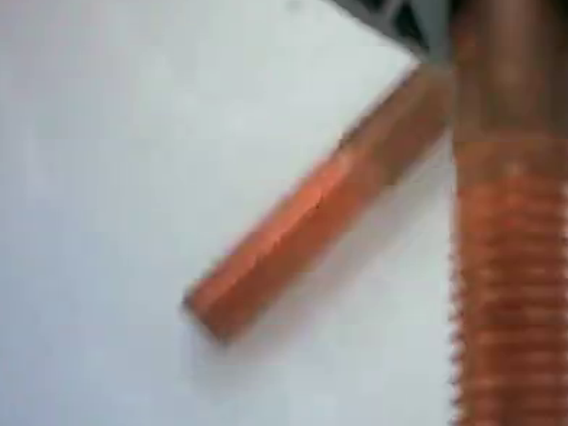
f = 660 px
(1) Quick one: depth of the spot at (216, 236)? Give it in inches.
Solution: 8.5in.
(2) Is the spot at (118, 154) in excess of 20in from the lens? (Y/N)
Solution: N.
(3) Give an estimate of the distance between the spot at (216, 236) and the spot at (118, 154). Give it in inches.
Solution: 1.6in.
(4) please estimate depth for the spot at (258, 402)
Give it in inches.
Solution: 9.7in.
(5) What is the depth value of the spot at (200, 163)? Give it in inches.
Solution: 8.0in.
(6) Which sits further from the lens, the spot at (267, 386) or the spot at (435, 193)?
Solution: The spot at (267, 386).
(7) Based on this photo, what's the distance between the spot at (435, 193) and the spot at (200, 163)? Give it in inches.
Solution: 2.9in.
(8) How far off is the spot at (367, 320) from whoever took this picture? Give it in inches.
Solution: 8.9in.
